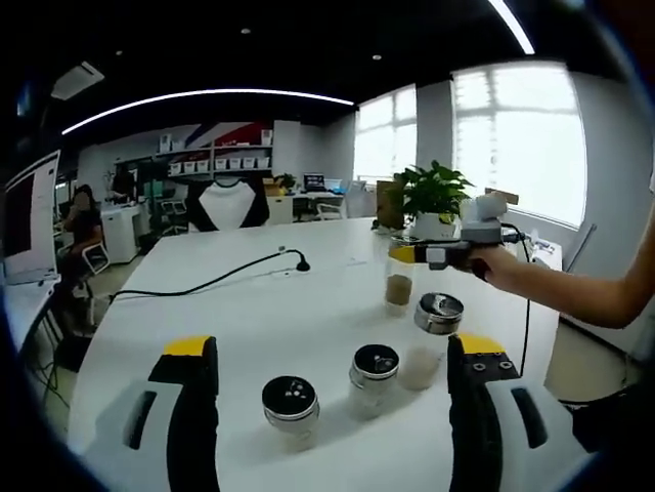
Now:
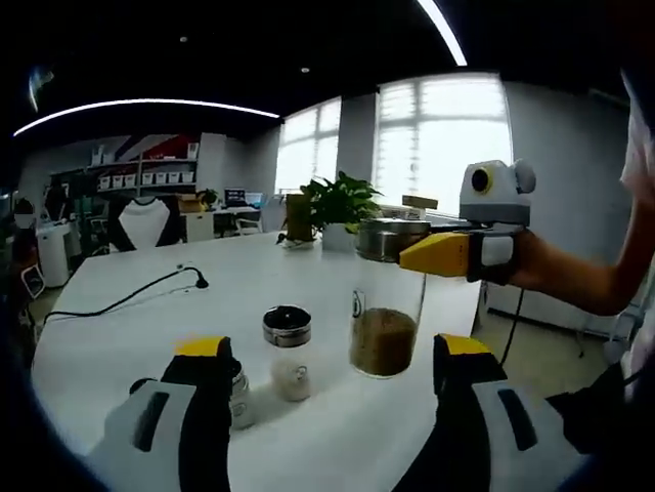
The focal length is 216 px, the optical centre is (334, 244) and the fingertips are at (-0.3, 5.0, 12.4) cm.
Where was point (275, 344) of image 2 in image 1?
[426, 330]
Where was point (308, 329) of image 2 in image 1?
[460, 317]
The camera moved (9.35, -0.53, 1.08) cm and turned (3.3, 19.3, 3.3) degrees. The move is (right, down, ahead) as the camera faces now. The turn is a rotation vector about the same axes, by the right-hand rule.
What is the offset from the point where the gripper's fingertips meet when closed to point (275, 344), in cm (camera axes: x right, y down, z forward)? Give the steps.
In image 1: (426, 330)
Lens distortion: too large to triangulate
Depth by eye ≈ 19.9 cm
Right of the camera ≈ -6.0 cm
Down from the camera ≈ 10.4 cm
From the fingertips = (right, down, depth) - fingertips = (-6.0, 10.4, 19.9) - (-0.3, 5.0, 12.4) = (-5.7, 5.4, 7.5) cm
Between the fingers? no
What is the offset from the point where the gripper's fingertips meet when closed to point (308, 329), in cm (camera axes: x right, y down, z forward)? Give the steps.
In image 1: (460, 317)
Lens distortion: too large to triangulate
Depth by eye ≈ 21.0 cm
Right of the camera ≈ -2.7 cm
Down from the camera ≈ 8.8 cm
From the fingertips = (right, down, depth) - fingertips = (-2.7, 8.8, 21.0) - (-0.3, 5.0, 12.4) = (-2.4, 3.8, 8.6) cm
Between the fingers? no
